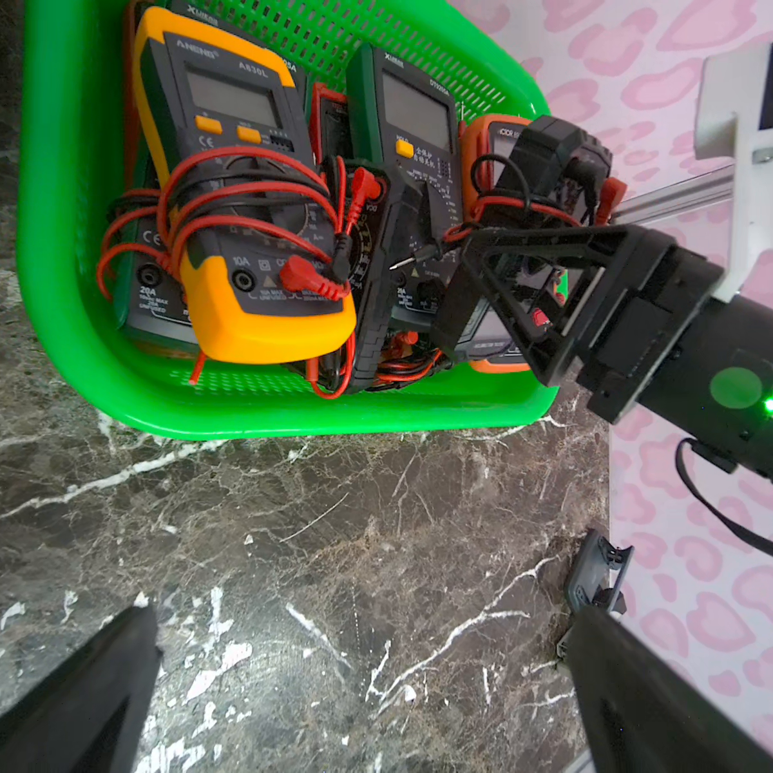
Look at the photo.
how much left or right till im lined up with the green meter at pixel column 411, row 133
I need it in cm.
Estimate: 3.2 centimetres right.
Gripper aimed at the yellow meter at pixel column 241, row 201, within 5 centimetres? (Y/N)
N
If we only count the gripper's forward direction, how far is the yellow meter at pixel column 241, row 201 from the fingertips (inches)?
The yellow meter at pixel column 241, row 201 is 4.2 inches ahead.
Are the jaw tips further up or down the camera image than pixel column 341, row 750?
The jaw tips are further up in the camera image.
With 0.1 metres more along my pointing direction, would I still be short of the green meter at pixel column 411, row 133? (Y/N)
Y
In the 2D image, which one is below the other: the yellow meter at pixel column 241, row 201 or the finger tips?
The finger tips appear below the yellow meter at pixel column 241, row 201 in the 2D image.
